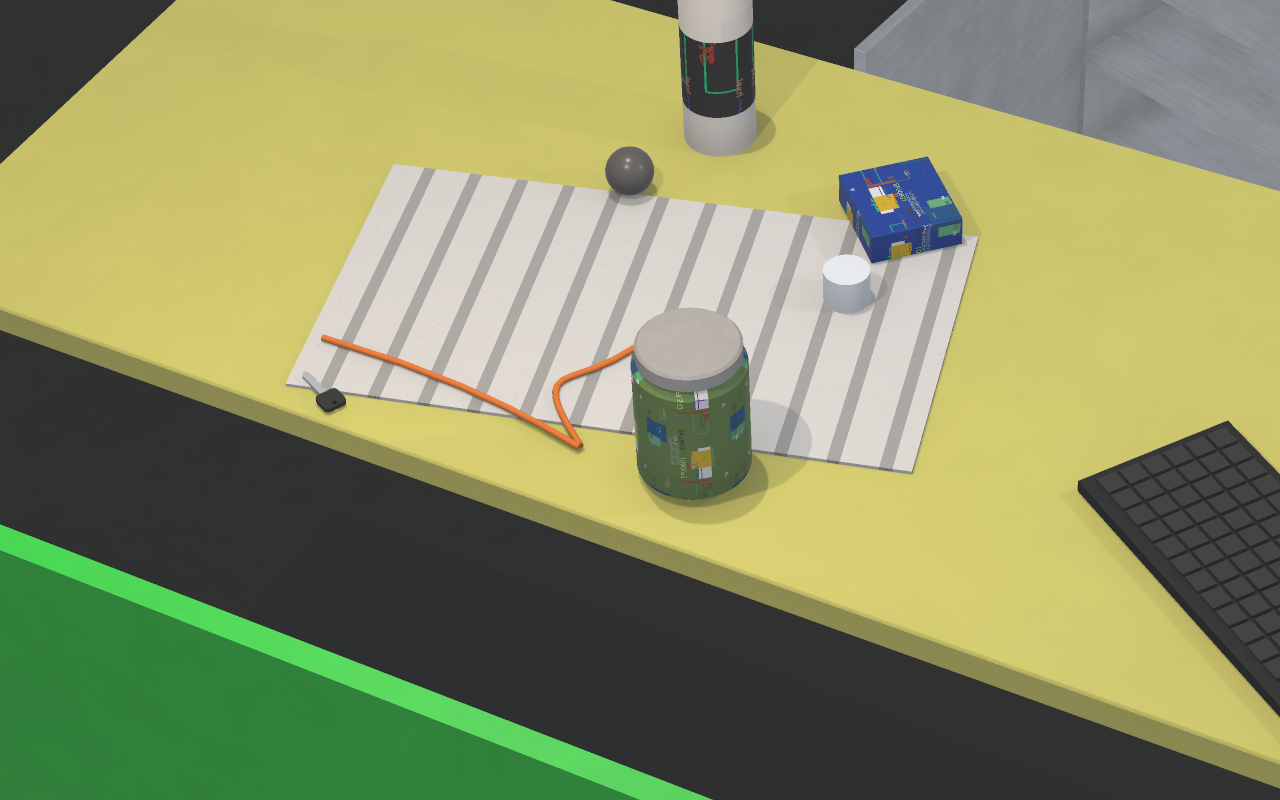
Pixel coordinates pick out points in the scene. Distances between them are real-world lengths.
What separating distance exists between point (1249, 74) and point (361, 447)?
4.845 feet

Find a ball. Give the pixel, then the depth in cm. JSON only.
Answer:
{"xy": [629, 170], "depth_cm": 267.0}

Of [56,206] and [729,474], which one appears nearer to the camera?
[729,474]

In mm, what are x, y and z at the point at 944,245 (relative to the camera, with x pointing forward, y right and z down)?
(2629, 240, -122)

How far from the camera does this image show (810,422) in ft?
8.166

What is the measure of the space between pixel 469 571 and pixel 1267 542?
1.495 m

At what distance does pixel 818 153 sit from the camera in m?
2.732

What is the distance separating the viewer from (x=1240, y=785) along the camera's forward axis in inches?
134.90

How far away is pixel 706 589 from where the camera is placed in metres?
3.671

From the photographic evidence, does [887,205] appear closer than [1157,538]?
No

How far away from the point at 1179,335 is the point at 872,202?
267 millimetres

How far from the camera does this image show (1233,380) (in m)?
2.505

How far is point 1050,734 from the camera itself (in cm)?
349.0

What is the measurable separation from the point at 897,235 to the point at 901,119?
0.606 ft

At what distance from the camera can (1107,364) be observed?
252.5cm

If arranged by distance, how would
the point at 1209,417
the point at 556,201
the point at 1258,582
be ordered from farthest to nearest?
1. the point at 556,201
2. the point at 1209,417
3. the point at 1258,582

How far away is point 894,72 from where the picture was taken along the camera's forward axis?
332.4cm

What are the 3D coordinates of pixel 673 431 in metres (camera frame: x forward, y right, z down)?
(2.382, 0.024, 0.023)
